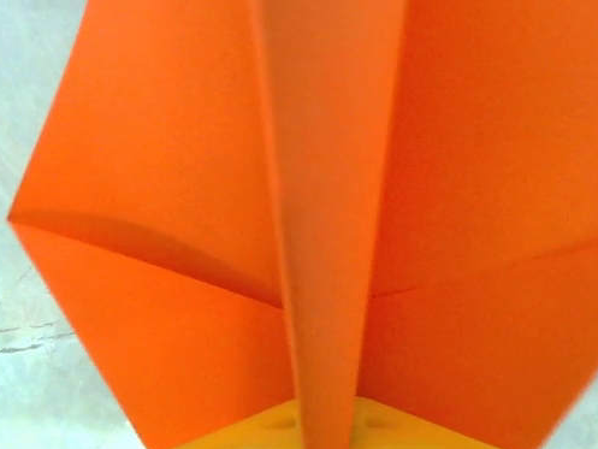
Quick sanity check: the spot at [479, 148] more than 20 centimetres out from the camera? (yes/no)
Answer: No.
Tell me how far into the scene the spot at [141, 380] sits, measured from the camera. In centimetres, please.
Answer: 9.4 centimetres.
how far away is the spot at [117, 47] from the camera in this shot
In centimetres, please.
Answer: 8.3 centimetres.
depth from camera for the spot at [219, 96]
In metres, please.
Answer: 0.083 metres.
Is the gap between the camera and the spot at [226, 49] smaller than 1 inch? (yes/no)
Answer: No.
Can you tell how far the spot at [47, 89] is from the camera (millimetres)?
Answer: 85 millimetres.
